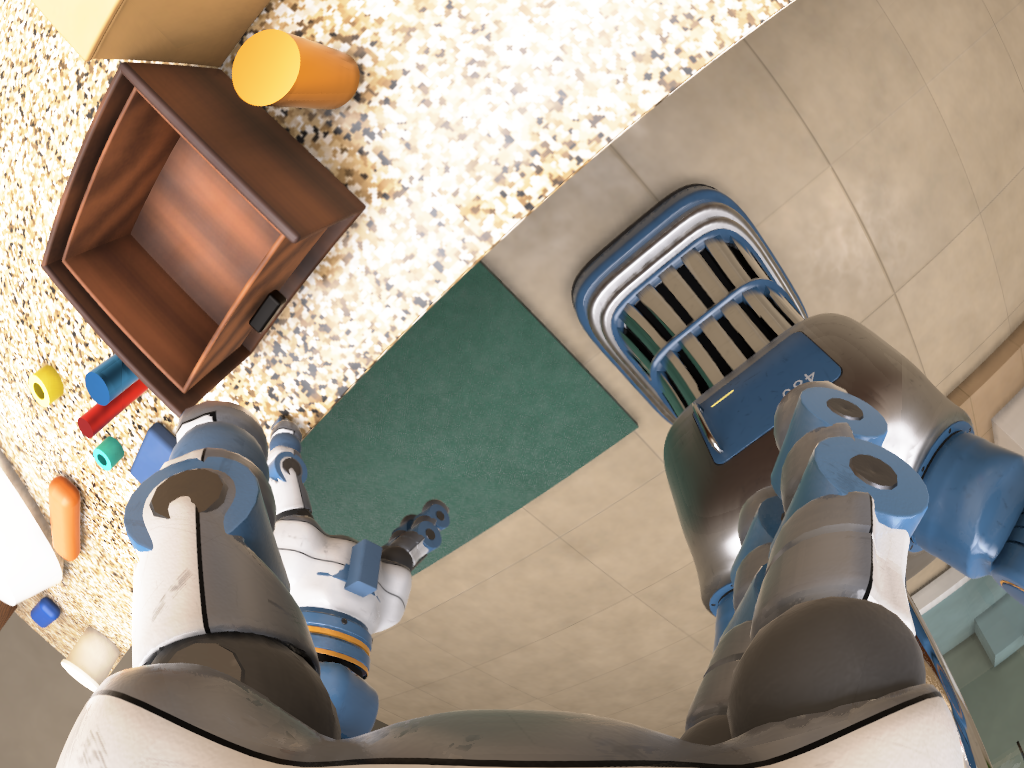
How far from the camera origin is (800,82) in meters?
0.927

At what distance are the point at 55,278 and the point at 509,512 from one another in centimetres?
146.5

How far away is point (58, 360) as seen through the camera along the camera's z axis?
0.336 meters

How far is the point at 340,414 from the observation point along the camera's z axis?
1.425 metres

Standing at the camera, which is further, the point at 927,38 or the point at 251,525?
the point at 927,38

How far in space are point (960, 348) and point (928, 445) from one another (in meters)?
1.404

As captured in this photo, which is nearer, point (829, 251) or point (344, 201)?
point (344, 201)

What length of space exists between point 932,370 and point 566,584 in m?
1.540

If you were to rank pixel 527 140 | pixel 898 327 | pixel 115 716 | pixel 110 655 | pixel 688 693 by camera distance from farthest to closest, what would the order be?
pixel 688 693
pixel 898 327
pixel 110 655
pixel 527 140
pixel 115 716

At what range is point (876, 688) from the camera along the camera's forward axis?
0.109 ft

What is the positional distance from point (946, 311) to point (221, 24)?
183.3 cm

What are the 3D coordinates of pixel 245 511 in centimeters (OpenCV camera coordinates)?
(-4.3, 2.1, 7.1)

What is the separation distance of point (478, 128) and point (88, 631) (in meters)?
1.043

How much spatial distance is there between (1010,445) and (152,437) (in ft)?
7.445

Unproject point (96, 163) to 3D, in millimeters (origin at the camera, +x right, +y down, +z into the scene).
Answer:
(-227, -120, 184)

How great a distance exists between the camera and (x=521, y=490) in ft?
4.970

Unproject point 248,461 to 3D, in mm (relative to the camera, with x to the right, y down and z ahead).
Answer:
(-53, 16, 89)

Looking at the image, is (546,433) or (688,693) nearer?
(546,433)

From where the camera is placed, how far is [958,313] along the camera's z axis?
1.151m

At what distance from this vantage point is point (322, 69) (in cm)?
18.8

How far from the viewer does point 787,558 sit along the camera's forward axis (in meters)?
0.058

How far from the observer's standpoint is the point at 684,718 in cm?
235.8

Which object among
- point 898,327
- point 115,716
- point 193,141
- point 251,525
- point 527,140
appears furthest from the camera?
point 898,327
